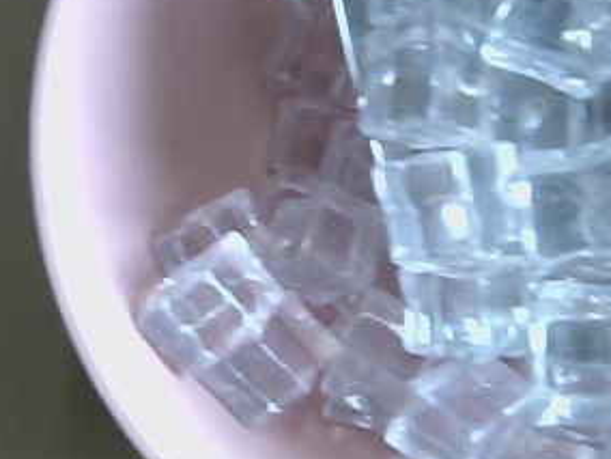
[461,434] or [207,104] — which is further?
[207,104]

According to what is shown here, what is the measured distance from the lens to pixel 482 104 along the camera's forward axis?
0.21 meters

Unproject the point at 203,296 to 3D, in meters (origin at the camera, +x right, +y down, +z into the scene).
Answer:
(-0.023, 0.015, 0.225)

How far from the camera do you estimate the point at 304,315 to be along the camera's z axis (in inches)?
9.48

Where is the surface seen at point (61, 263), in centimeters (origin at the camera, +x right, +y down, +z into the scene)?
(-4.9, 0.7, 20.0)

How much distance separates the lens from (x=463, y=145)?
8.11 inches

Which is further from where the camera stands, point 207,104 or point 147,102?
point 207,104

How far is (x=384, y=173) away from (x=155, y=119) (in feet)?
0.21

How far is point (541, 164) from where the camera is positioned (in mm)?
203

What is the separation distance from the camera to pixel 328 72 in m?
0.27

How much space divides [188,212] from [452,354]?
0.274 feet

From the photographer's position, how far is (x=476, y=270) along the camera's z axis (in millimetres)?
207

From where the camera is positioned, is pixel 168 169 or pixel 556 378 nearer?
pixel 556 378

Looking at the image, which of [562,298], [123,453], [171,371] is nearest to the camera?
[562,298]

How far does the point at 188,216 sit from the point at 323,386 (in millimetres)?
56

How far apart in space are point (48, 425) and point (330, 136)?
12.4cm

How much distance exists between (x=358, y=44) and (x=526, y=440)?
9.2 cm

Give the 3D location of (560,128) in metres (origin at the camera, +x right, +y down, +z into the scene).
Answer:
(0.053, -0.021, 0.209)

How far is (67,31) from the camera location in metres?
0.20

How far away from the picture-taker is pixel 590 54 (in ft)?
0.66

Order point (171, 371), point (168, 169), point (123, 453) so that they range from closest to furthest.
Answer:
point (171, 371)
point (168, 169)
point (123, 453)

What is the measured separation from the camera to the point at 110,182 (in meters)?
0.23

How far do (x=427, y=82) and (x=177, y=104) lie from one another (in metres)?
0.07
